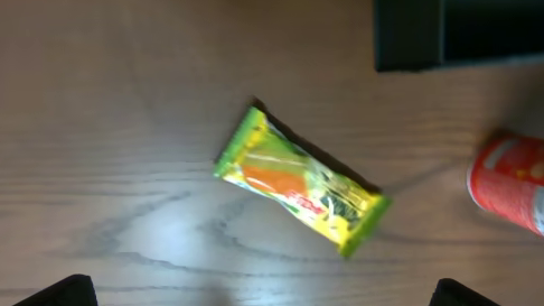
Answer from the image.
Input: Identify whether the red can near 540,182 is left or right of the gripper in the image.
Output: Right.
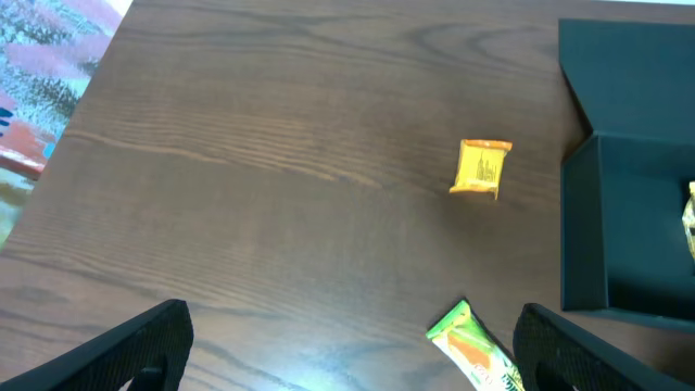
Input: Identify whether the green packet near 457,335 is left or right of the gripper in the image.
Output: Right.
